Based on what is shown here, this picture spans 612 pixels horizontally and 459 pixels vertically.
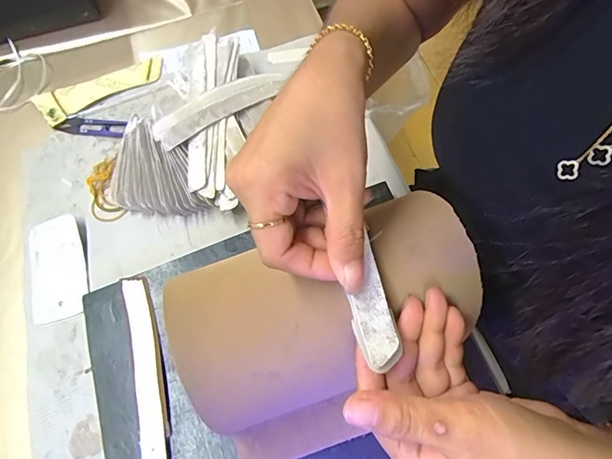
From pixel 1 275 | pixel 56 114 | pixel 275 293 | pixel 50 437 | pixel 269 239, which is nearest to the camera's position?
pixel 269 239

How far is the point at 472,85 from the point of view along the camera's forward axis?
0.22 meters

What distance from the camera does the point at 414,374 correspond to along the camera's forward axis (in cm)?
23.0

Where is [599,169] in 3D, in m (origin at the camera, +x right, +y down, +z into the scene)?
(0.131, -0.027, 0.184)

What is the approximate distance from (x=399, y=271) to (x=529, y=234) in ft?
0.23

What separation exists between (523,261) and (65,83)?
1.764 ft

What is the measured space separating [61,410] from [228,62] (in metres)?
0.37

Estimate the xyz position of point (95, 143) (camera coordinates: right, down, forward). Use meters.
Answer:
(-0.241, -0.099, 0.471)

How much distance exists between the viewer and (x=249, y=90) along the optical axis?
1.461ft

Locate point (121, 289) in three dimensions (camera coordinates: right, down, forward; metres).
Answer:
(-0.168, 0.055, 0.372)

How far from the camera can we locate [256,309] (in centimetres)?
22.8

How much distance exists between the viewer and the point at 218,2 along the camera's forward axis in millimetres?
570

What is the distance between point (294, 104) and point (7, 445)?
1.230ft

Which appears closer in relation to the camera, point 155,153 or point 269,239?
point 269,239

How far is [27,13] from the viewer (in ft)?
1.79

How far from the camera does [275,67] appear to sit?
1.662ft

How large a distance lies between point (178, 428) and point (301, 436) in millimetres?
98

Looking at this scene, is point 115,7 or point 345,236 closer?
point 345,236

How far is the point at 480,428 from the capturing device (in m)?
0.18

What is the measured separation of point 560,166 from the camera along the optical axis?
0.20 metres

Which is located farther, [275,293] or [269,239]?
[275,293]

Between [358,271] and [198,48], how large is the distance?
14.49 inches

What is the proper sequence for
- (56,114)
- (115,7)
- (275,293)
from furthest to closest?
1. (115,7)
2. (56,114)
3. (275,293)
